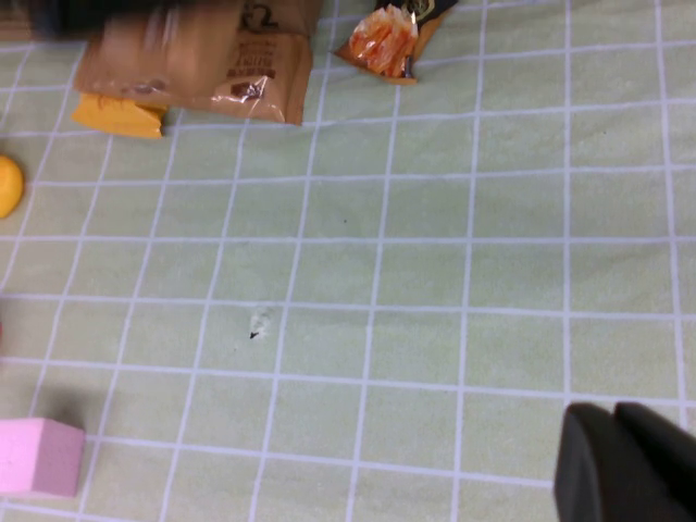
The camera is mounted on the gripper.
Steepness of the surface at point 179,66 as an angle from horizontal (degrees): 25 degrees
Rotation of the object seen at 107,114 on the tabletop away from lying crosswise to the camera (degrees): 8 degrees
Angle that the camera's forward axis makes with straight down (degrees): 28 degrees
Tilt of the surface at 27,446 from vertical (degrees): 86 degrees
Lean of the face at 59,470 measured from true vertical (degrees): 2 degrees
